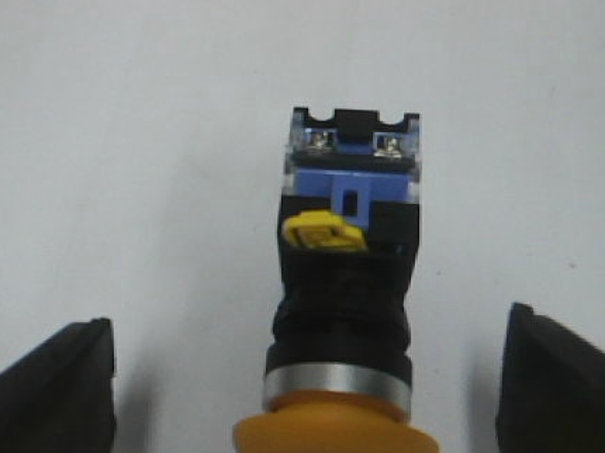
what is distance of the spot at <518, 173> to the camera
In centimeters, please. 19.0 cm
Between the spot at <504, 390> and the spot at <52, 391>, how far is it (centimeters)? 7.2 cm
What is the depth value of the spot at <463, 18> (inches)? 8.6 in
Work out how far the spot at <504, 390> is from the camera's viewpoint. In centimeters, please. 11.8 cm
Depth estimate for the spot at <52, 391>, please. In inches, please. 3.6 in
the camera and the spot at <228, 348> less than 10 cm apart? no
